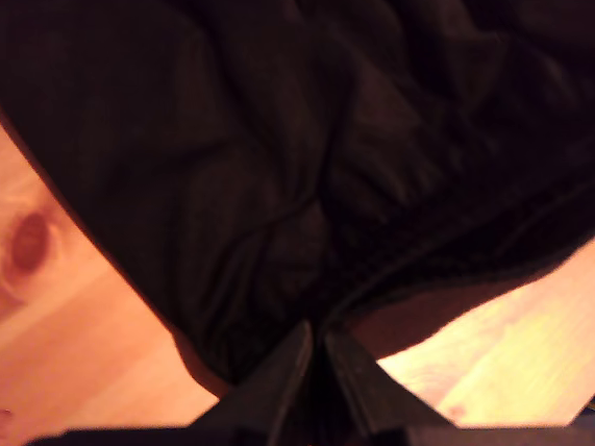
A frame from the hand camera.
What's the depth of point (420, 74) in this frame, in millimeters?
216
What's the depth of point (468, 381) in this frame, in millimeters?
200
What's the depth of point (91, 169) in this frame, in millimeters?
199
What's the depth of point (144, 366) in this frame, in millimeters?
192
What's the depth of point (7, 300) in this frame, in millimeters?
198
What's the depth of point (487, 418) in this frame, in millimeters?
195
